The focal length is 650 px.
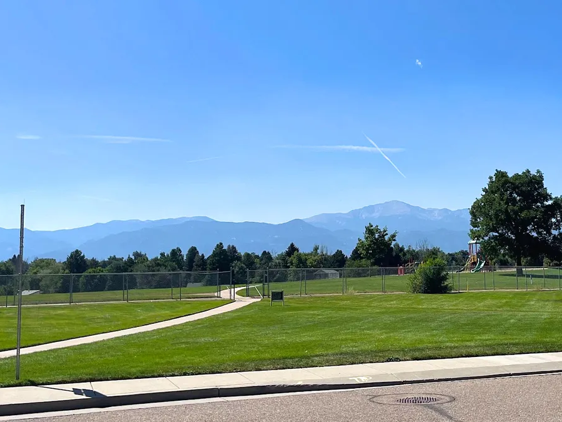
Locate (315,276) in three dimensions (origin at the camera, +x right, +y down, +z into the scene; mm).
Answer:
(4031, 7631, 75613)

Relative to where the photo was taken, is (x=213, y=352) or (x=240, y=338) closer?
(x=213, y=352)

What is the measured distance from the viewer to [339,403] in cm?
1000

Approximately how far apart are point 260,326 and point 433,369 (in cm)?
1194

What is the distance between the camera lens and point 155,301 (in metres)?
43.6

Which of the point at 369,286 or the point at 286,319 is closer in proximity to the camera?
the point at 286,319

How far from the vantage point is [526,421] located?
8.40 metres

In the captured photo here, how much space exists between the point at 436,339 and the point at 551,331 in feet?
13.5

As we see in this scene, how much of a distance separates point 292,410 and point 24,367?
23.3 feet

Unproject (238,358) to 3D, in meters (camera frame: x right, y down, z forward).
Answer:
(-0.95, 3.31, 14.61)

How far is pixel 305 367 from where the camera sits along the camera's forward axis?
13.4 metres

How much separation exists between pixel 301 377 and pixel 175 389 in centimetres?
244

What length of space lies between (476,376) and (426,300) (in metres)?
31.7

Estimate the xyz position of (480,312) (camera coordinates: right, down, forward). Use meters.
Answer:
(8.74, 4.46, 28.46)

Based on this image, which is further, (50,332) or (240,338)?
(50,332)

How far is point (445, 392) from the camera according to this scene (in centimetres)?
1076

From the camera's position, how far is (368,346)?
16493 millimetres

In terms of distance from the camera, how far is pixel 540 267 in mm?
61897

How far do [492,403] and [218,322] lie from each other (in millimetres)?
18311

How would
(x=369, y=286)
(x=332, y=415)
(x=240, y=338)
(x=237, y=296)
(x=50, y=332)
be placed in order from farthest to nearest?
(x=369, y=286) → (x=237, y=296) → (x=50, y=332) → (x=240, y=338) → (x=332, y=415)

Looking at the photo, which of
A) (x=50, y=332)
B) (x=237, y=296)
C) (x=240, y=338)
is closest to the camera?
(x=240, y=338)

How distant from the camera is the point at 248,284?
49.1 m

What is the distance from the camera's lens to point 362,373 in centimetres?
1262
